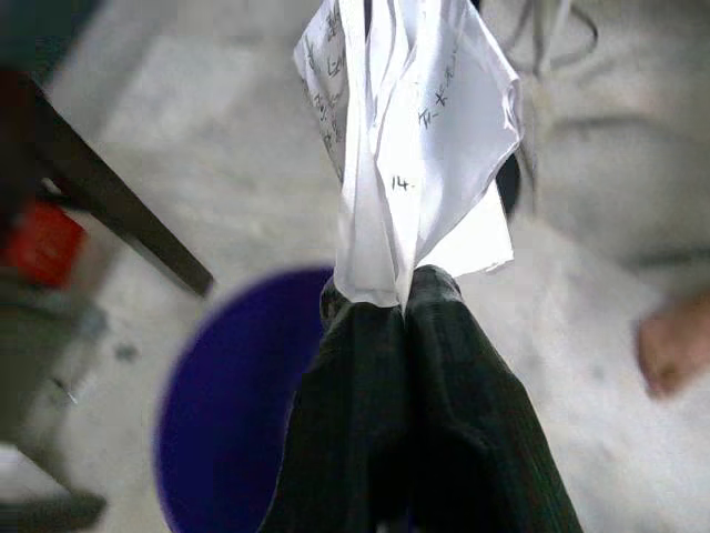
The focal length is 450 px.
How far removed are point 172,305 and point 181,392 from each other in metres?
0.38

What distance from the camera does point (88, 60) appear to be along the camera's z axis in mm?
914

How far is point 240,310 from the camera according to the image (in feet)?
1.34

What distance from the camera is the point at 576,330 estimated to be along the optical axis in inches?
26.55

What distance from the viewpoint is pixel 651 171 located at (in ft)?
2.65

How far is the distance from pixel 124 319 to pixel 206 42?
57.3cm

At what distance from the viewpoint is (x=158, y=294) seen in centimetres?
74.2

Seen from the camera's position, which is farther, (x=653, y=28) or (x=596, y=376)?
(x=653, y=28)

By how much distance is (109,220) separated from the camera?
49.0 centimetres

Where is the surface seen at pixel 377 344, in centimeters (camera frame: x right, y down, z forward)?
(0.4, 1.2, 6.6)

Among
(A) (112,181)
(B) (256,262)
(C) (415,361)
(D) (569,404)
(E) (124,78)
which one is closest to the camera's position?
(C) (415,361)

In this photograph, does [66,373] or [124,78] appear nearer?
[66,373]

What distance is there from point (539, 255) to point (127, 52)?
2.919 feet

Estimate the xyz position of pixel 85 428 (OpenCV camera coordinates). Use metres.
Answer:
(-0.397, 0.245, 0.670)

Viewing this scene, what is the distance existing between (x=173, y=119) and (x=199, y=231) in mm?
243

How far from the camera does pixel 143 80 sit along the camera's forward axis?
35.01 inches

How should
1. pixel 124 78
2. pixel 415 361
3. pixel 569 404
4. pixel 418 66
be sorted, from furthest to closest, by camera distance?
pixel 124 78
pixel 569 404
pixel 418 66
pixel 415 361

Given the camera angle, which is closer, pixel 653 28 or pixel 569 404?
pixel 569 404

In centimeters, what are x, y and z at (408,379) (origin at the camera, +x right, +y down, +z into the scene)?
(0.8, 1.7, 6.5)

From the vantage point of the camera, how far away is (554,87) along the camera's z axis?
847 mm

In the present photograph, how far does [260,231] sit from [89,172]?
14.17 inches

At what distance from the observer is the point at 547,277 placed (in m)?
0.71

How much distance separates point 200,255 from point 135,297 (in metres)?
0.12
